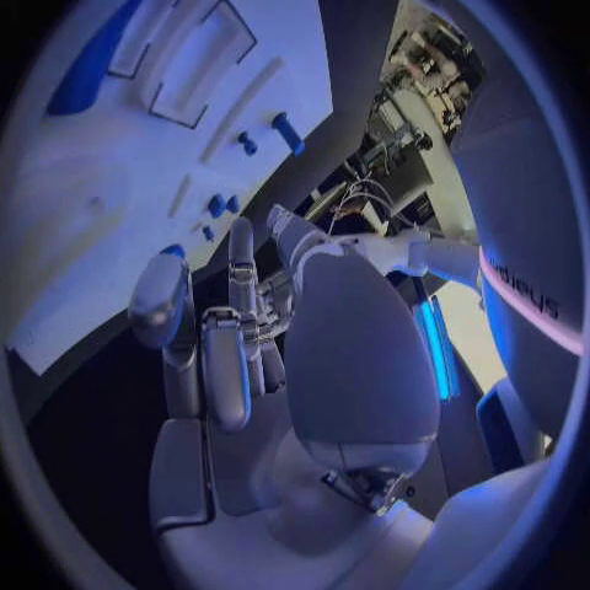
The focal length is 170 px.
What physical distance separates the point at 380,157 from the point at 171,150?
1555mm

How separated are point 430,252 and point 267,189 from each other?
1.509ft

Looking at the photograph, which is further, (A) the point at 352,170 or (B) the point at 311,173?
(A) the point at 352,170

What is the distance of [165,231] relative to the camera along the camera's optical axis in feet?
0.560

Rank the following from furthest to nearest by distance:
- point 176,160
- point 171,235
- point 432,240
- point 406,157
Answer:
point 406,157 → point 432,240 → point 171,235 → point 176,160

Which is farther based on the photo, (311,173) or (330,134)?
(311,173)

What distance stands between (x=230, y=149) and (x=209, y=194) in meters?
0.060

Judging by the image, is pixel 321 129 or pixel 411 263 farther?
pixel 411 263

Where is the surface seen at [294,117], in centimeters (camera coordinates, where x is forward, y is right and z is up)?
(17.1, 0.4, 18.7)

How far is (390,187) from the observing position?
3.840 feet

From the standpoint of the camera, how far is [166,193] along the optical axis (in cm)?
13.0

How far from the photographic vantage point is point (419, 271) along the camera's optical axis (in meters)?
0.404

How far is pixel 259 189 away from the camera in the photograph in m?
0.302

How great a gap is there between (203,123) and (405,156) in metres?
1.590

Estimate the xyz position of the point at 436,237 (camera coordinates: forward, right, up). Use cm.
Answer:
(36.7, 42.9, 13.3)

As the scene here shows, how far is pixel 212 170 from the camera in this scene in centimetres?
15.6

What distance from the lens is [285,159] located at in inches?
10.40

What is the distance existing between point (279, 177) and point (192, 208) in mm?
201

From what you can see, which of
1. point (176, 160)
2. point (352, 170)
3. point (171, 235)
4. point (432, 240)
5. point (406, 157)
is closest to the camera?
point (176, 160)

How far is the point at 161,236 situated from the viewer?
0.171 metres

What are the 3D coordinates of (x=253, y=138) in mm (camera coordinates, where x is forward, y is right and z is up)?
(158, -44, 145)

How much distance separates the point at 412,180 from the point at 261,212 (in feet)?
4.588

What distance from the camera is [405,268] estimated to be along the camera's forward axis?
0.415 m
